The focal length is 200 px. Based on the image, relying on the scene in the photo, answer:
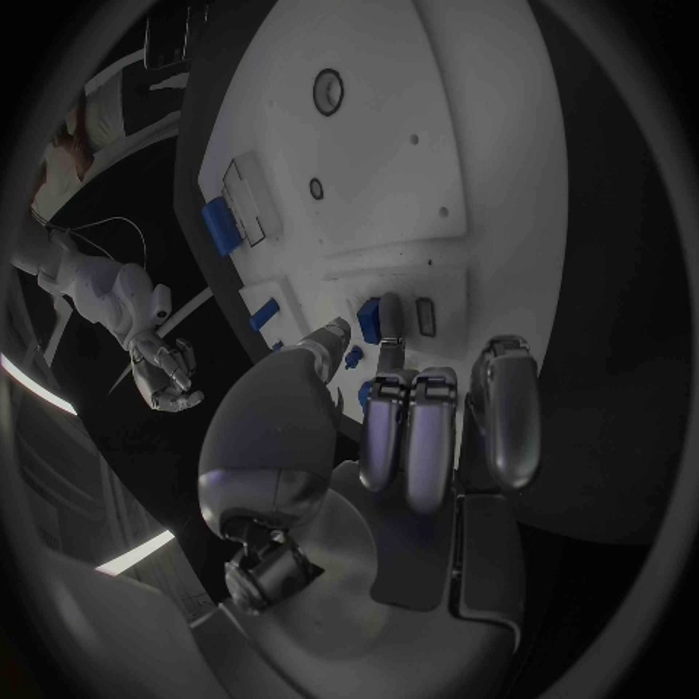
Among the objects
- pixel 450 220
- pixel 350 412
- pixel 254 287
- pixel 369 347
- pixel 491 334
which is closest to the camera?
pixel 450 220

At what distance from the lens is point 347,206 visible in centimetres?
10.8

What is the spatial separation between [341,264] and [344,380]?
0.141 m

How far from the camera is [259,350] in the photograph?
1.616 feet

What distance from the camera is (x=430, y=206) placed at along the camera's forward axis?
0.081 meters

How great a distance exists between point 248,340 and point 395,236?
534 mm

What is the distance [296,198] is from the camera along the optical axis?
0.138 m

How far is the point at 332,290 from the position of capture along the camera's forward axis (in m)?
0.161

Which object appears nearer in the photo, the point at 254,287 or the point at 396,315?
the point at 396,315

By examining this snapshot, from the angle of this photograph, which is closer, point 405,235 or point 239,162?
point 405,235

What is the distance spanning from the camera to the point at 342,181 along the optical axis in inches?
3.92

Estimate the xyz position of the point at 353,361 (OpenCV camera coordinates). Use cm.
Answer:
(0.2, 0.9, 19.4)

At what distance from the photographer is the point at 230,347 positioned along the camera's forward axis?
4.181 feet

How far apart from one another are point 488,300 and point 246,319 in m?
0.464

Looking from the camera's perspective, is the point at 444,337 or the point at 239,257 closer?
the point at 444,337

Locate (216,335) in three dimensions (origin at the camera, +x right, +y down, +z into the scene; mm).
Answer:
(-957, -85, 1203)

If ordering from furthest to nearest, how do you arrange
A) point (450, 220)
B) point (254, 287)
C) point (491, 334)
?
1. point (254, 287)
2. point (491, 334)
3. point (450, 220)

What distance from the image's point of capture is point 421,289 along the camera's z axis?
11.0cm

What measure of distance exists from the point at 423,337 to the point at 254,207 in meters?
0.166

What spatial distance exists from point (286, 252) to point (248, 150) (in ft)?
0.304

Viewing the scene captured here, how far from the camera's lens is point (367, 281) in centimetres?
13.3

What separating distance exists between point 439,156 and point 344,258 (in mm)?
91

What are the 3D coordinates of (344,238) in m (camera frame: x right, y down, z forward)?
(-0.005, -0.060, 0.124)
